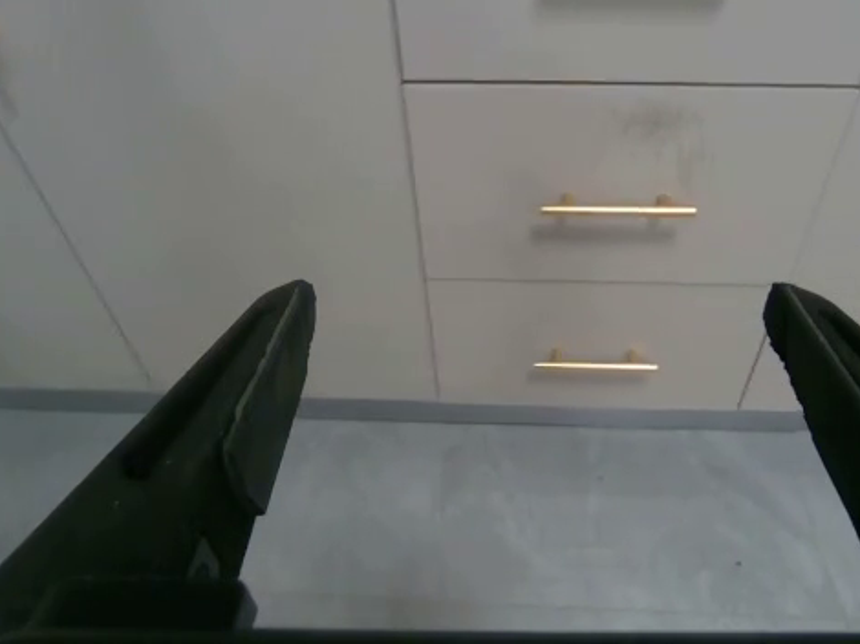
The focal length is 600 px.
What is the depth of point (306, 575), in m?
0.727
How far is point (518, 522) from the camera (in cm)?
79.1
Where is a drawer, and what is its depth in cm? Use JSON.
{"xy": [729, 149], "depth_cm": 58.7}
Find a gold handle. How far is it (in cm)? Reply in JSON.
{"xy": [566, 207], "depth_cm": 63.1}
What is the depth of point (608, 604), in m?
0.710
